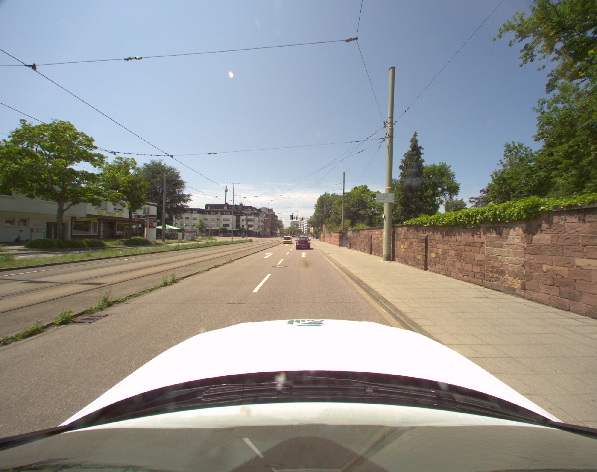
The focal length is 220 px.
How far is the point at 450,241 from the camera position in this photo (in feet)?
24.6

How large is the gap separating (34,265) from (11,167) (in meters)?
14.1

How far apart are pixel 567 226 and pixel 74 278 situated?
12935mm

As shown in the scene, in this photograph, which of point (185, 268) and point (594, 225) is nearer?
point (594, 225)

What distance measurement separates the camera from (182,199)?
5633 cm

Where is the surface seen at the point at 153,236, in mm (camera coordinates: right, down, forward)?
(-21582, 283, 32224)

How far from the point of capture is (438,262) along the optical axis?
8102mm

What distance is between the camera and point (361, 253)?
1725 cm

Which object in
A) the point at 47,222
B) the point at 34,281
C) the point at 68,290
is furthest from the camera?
the point at 47,222

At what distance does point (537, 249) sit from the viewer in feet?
15.3

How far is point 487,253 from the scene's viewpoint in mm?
5922

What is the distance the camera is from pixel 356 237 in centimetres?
2118

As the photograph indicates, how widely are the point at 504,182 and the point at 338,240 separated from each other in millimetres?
18045

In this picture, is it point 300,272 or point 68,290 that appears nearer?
point 68,290

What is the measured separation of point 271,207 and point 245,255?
1794cm

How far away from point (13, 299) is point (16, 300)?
0.34 metres

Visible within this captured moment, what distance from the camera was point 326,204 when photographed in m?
63.4

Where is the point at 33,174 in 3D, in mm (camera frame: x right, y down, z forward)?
(-21095, -4674, 17523)

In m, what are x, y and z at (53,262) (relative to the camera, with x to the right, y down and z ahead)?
(-11.13, 1.21, 9.96)

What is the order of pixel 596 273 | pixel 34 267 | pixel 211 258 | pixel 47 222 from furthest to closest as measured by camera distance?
pixel 47 222
pixel 211 258
pixel 34 267
pixel 596 273

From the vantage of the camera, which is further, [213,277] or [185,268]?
[185,268]

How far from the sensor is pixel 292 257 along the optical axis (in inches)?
605

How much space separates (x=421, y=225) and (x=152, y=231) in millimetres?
35019
